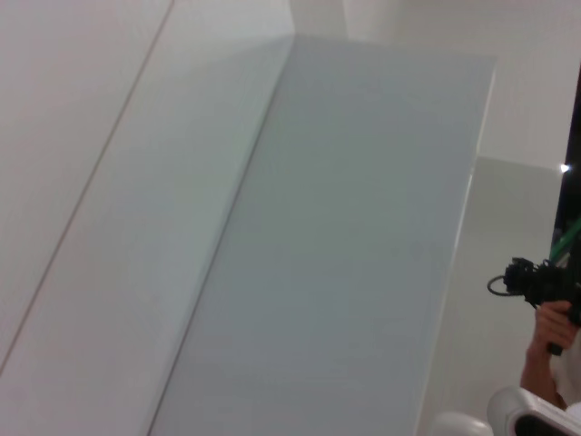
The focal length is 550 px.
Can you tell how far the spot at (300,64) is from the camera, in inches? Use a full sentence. Measured from the camera, the spot at (300,64) is 41 in away.
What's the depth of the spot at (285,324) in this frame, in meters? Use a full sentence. The depth of the spot at (285,324) is 0.87 m.
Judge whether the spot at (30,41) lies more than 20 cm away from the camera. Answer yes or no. Yes.
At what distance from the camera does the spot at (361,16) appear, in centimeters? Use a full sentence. The spot at (361,16) appears at a camera distance of 184 cm.
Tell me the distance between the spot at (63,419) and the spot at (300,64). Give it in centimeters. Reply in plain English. Straight-line distance, the spot at (63,419) to the spot at (300,64): 73 cm.
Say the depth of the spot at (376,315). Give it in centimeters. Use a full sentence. The distance from the camera to the spot at (376,315) is 86 cm.
